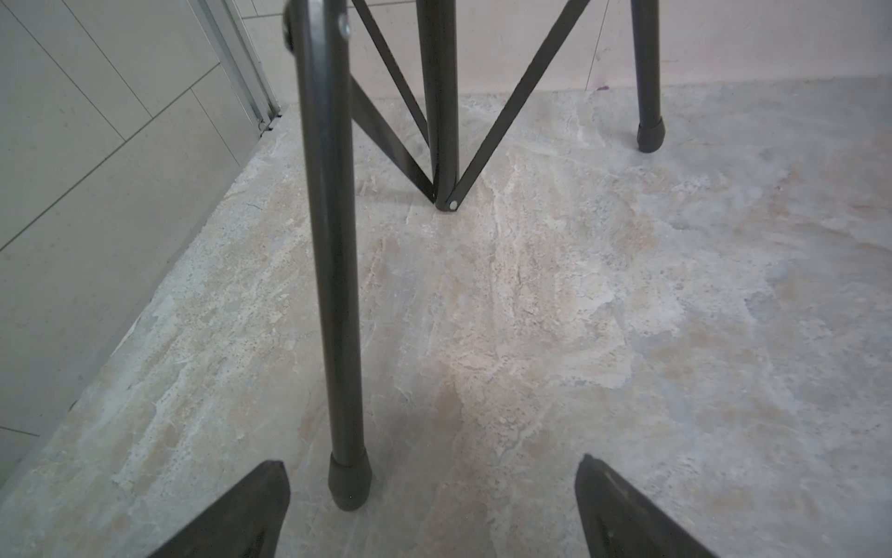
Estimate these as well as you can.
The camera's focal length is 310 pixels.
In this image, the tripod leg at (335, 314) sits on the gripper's left.
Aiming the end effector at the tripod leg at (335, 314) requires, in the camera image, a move up.
